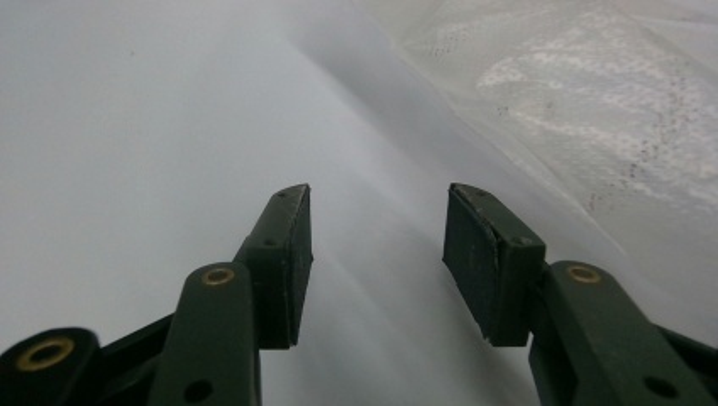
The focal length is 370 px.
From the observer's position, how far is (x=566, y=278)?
0.066 metres

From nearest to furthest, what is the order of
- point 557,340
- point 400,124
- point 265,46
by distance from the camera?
point 557,340 < point 400,124 < point 265,46

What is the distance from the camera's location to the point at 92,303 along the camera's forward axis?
0.139 metres

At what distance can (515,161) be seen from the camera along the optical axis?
12.8cm

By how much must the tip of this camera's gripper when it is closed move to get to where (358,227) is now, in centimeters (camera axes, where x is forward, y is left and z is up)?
(1.6, 0.9, -0.2)

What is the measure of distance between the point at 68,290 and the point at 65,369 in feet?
0.403

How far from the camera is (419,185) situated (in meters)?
0.131

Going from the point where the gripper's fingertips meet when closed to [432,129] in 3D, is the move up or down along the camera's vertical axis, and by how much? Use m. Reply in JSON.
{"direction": "up", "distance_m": 0.035}

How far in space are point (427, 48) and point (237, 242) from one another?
4.47 inches

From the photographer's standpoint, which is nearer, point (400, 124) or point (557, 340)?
point (557, 340)

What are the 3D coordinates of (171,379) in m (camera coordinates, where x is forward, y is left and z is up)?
(0.046, 0.023, -0.022)

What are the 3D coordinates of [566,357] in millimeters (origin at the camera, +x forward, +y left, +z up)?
(62, -35, -26)

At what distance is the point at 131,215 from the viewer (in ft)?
0.508

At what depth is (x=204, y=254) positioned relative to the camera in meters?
0.138

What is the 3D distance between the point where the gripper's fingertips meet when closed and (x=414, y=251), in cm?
1.6

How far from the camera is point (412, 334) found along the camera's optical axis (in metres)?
0.109

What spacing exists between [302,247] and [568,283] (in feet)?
0.178

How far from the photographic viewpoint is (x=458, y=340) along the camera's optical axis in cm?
10.5

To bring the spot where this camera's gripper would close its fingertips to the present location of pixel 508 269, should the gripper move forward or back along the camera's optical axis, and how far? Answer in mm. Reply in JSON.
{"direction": "back", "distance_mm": 42}

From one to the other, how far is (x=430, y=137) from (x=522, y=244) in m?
0.077

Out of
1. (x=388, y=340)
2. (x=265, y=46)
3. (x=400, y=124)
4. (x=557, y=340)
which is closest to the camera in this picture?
(x=557, y=340)

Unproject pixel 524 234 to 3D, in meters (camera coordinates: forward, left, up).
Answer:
(0.072, -0.033, -0.006)

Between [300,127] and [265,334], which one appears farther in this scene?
[300,127]

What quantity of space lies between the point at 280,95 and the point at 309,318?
0.333 ft

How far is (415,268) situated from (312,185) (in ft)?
0.167

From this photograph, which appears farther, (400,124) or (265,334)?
(400,124)

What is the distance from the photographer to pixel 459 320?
0.108 meters
